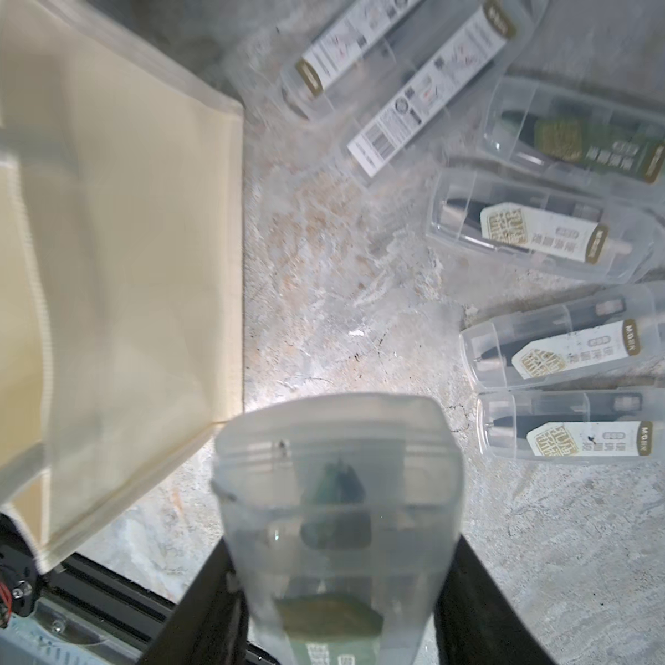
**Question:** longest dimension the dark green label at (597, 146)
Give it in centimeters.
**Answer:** Approximately 8 cm.

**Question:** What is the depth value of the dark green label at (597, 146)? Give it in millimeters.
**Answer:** I'd estimate 231 mm.

